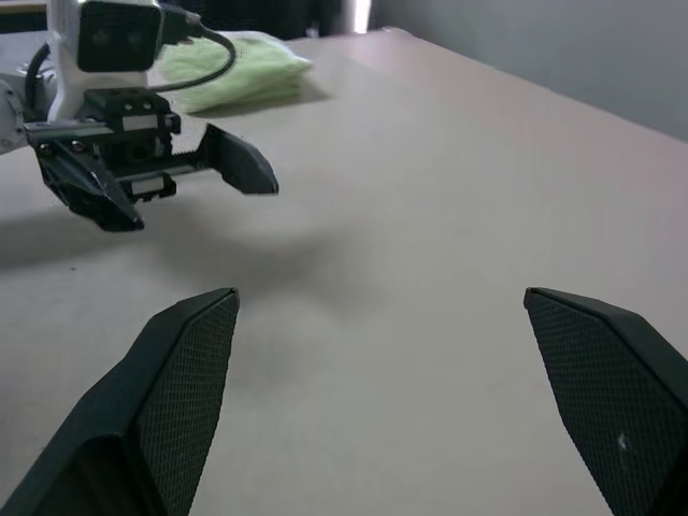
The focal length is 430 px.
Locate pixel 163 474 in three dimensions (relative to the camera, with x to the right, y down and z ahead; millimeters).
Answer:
(-26, 32, 63)

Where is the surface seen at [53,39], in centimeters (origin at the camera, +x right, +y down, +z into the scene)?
(-15.7, -12.1, 23.3)

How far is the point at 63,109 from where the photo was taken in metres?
0.249

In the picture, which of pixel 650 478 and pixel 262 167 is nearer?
pixel 650 478

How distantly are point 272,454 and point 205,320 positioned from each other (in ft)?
0.475

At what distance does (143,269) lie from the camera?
0.295 meters

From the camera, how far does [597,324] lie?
7.5cm

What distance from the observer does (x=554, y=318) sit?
90mm

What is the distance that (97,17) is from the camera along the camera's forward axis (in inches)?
8.36

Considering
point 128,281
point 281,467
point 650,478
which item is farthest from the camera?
point 128,281

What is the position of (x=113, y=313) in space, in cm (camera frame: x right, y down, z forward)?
(-14.1, 3.6, 26.8)

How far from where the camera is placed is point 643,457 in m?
0.064

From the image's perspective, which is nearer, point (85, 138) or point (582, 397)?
point (582, 397)

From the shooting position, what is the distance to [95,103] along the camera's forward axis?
0.784ft

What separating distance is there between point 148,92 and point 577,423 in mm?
267

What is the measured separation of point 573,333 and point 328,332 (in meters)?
0.183

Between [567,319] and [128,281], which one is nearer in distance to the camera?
[567,319]

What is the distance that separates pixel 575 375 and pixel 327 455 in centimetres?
14.9

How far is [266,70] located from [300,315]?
1.197 ft

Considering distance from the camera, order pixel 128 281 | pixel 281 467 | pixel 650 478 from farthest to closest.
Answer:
pixel 128 281 > pixel 281 467 > pixel 650 478

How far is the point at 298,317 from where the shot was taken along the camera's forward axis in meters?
0.263

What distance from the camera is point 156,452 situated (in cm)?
6.1

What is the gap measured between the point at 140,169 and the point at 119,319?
3.71 inches
